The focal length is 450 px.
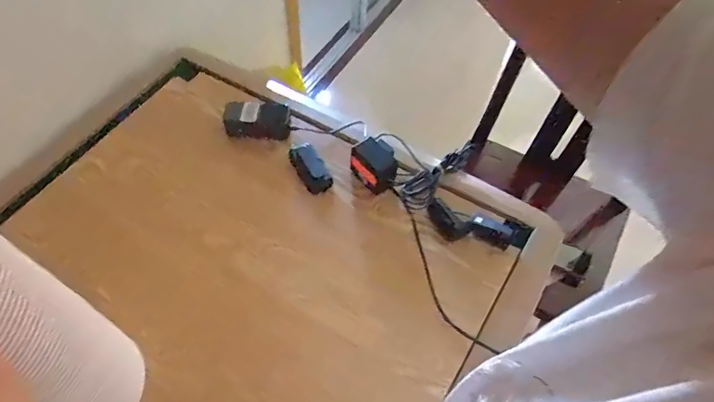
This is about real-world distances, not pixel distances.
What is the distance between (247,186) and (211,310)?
24.8 cm

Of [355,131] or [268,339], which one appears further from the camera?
[355,131]

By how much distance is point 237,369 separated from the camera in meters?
0.661

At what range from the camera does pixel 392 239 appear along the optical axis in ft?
2.652

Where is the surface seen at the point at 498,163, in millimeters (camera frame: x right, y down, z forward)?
(407, -110, 1410)

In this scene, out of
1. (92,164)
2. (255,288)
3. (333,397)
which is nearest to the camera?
(333,397)

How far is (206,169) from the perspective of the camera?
86.7 cm

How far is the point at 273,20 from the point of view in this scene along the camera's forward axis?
1.584 metres

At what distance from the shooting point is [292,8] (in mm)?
1596

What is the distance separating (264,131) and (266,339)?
1.330 ft

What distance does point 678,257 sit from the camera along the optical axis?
9.39 inches

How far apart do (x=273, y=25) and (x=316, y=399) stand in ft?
4.387

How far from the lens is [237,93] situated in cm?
95.7

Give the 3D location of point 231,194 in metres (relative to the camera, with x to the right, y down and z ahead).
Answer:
(-0.244, -0.013, 0.851)

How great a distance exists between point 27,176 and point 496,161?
4.032ft

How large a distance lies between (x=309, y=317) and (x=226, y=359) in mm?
143

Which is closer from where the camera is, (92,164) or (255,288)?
(255,288)

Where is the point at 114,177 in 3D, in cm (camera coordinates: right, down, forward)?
(-47.5, -4.7, 83.3)

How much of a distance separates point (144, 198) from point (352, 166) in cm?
40.5

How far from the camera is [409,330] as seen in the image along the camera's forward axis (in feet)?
2.348

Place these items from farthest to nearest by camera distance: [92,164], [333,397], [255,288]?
1. [92,164]
2. [255,288]
3. [333,397]

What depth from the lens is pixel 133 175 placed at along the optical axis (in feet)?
2.784

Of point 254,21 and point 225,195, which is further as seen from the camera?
point 254,21
